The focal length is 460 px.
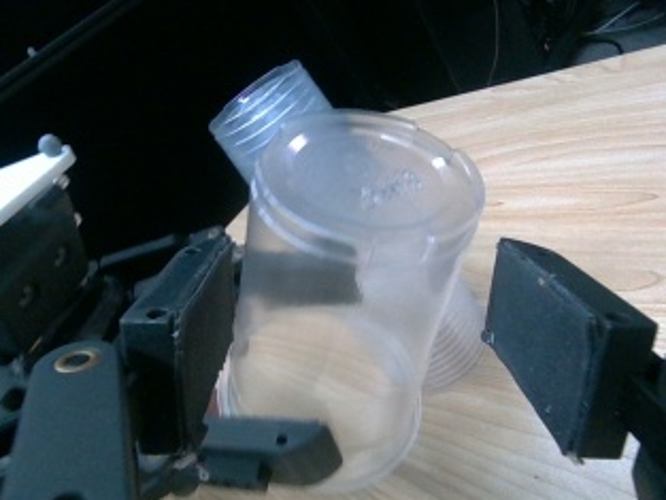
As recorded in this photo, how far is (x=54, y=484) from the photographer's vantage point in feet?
0.147

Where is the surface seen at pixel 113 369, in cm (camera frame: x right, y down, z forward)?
(-3.0, 1.7, 6.3)

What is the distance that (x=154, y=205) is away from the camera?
112.3 cm

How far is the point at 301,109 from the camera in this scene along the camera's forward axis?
192 millimetres

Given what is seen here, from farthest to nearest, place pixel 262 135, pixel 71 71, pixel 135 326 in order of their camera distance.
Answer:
pixel 71 71 > pixel 262 135 > pixel 135 326

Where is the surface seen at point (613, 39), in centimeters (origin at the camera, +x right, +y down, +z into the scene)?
(99.2, -74.6, 166.6)

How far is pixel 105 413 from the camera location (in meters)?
0.055

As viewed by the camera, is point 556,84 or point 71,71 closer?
point 556,84

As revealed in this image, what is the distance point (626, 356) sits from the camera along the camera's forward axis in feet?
0.219

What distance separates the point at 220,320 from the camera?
8.6 cm

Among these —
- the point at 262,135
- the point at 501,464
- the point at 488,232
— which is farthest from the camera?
the point at 488,232

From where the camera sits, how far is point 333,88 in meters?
1.554

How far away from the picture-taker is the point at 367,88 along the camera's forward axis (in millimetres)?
1581

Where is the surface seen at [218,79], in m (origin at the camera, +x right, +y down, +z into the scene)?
(-0.308, -0.456, 1.224)

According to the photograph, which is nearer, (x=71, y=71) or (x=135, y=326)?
(x=135, y=326)

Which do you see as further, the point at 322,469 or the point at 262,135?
the point at 262,135

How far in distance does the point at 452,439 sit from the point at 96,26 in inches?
44.90

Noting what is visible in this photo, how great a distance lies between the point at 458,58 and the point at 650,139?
1345mm

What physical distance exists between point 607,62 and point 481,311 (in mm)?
291

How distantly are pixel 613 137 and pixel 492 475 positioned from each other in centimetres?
25.7

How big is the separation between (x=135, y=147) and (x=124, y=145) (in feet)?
0.080

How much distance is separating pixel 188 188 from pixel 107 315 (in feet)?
3.495

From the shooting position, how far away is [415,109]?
0.584m
